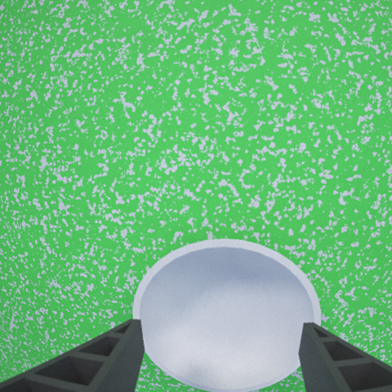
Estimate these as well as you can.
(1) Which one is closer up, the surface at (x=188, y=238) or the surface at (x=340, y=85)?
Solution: surface at (x=340, y=85)
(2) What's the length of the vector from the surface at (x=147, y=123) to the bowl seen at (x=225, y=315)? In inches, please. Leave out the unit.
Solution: 4
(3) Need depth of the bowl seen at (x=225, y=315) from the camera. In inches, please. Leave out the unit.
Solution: 6
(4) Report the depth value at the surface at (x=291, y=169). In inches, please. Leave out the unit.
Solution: 5
